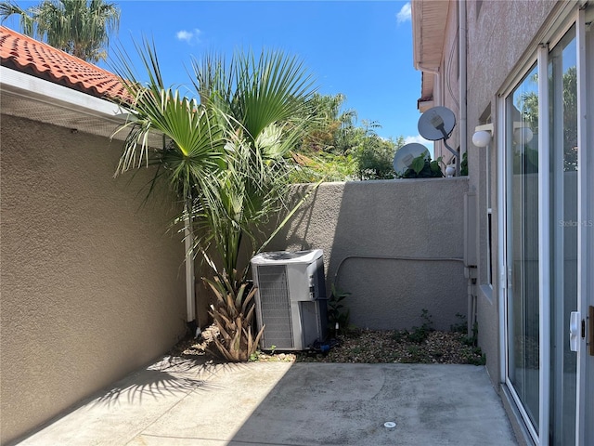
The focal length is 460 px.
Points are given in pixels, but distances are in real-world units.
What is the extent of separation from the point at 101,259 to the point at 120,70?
189 centimetres

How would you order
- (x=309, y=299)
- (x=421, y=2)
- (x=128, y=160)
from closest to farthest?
(x=128, y=160)
(x=309, y=299)
(x=421, y=2)

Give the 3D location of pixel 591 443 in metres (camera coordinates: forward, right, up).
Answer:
(2.06, 1.31, -0.98)

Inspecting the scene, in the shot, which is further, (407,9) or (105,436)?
(407,9)

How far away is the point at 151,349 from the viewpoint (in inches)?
221

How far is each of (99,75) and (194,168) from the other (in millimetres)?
2160

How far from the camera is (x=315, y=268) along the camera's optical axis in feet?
18.9

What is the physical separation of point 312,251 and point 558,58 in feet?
13.4

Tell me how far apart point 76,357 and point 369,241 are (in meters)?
3.89

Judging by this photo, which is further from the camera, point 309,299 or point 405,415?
point 309,299

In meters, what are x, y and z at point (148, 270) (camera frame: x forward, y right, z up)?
(5.55, -1.79, -0.57)

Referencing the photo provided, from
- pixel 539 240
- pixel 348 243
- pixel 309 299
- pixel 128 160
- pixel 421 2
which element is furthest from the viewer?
pixel 421 2

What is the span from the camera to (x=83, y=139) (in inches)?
179

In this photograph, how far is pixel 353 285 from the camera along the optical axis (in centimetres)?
654

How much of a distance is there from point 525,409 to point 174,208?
14.8 ft

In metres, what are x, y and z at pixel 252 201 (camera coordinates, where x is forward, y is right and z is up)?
(5.62, -0.54, 0.26)

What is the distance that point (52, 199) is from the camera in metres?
4.14

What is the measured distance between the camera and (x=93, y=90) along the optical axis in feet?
13.7

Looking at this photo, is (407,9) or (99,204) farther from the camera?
(407,9)

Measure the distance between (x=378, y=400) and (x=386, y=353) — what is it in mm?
1355

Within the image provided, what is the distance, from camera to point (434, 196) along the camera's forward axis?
626cm

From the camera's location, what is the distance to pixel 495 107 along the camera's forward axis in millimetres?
4129

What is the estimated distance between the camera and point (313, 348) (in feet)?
18.6
